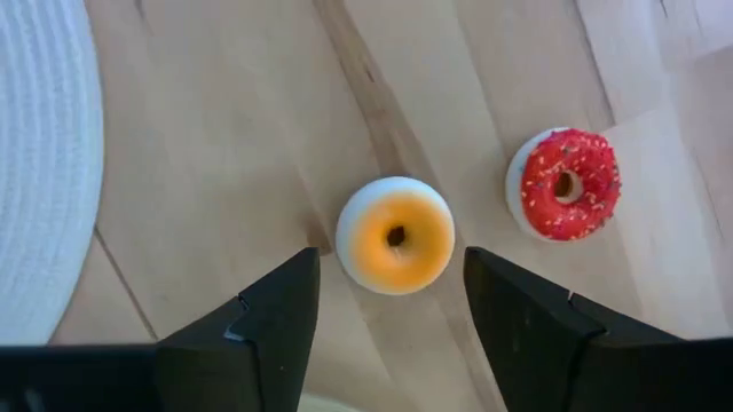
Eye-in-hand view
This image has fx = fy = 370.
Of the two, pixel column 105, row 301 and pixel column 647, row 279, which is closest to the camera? The nearer one is pixel column 105, row 301.
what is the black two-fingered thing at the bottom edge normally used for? gripping and picking things up
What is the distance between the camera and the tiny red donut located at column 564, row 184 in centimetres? It's roughly 15.8 centimetres from the lens.
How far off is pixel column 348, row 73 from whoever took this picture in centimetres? 15.4 centimetres from the camera.
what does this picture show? a black gripper over a wooden surface with a couple of small ring-shaped items and part of a pale round ribbed thing at the side.
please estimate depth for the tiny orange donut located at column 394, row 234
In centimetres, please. Depth: 15.7 centimetres.
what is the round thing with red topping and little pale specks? a small toy-like donut
